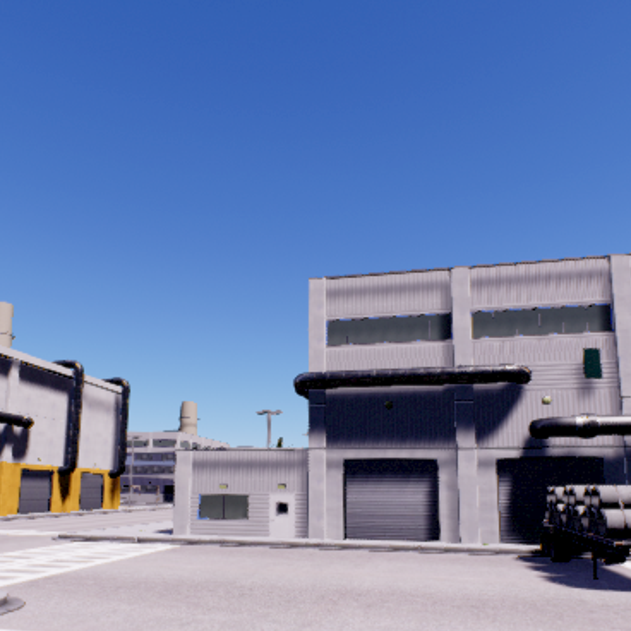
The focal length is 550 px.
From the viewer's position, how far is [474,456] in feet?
92.7

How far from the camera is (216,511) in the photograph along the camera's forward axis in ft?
98.7

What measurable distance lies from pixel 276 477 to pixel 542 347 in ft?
52.4

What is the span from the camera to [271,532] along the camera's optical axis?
1146 inches

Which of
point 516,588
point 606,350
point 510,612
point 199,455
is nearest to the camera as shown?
point 510,612

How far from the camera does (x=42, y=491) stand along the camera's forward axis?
54.3 meters

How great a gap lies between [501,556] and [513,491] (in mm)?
4681

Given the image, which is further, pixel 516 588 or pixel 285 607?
pixel 516 588

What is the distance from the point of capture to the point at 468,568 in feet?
65.4

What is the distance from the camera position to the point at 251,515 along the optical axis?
97.0 ft

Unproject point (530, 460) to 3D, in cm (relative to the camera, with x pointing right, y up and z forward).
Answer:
(1121, -776, 2827)

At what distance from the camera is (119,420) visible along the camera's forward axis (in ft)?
228

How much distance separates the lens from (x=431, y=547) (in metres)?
25.1

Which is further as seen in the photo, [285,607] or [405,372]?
[405,372]

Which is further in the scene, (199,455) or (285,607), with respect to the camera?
(199,455)

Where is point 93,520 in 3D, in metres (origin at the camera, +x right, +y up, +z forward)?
(-20.19, -18.75, 46.55)

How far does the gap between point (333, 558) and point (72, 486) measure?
46.3 metres

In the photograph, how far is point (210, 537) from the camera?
2838 cm

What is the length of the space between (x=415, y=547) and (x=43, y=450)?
44904 millimetres

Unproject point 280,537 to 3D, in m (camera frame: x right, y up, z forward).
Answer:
(-1.96, -12.52, 28.92)

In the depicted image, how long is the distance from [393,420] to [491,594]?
15129 mm

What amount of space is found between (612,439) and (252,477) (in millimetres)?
18946

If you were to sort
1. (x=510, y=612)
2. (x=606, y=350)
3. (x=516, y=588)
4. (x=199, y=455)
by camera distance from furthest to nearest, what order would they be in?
(x=199, y=455), (x=606, y=350), (x=516, y=588), (x=510, y=612)
